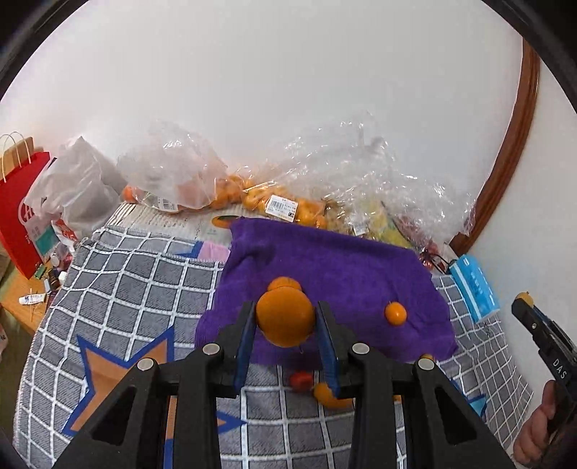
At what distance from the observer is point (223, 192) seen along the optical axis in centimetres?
39.8

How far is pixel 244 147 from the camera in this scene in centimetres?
41.1

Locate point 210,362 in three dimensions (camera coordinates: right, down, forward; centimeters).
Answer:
(-2.6, 4.0, 6.9)

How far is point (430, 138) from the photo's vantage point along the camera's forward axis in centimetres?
40.3

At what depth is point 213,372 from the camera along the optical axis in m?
0.068

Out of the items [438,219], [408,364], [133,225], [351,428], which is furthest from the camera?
[438,219]

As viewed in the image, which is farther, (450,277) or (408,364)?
(450,277)

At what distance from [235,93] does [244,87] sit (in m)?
0.021

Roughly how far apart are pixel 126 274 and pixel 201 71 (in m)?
0.377

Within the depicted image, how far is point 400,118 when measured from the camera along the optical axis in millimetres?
376

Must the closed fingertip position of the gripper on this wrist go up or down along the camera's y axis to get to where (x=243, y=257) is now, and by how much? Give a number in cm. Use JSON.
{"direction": "up", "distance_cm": 2.6}

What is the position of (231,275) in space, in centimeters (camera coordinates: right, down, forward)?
(-6.3, 3.0, 26.0)

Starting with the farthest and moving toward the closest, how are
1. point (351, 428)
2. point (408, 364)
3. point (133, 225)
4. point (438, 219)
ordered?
point (438, 219) → point (133, 225) → point (351, 428) → point (408, 364)

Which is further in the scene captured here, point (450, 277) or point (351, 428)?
point (450, 277)

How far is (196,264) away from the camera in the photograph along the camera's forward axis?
28.9cm

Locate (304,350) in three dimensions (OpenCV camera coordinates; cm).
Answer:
(2.0, 10.0, 20.5)

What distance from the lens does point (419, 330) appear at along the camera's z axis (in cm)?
28.9

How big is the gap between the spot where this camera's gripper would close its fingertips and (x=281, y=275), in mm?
182

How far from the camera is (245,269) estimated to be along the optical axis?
0.265m

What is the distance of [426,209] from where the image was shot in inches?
15.04

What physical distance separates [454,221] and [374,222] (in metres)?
0.276

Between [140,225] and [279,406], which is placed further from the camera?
[140,225]

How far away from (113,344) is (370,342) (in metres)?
0.314

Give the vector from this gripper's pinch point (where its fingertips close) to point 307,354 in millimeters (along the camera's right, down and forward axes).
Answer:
(23, 70, 76)

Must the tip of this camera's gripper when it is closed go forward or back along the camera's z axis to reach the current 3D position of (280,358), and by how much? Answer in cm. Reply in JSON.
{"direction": "forward", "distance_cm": 7.5}

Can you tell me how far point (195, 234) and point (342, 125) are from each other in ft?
0.996

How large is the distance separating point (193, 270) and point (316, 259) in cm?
19.1
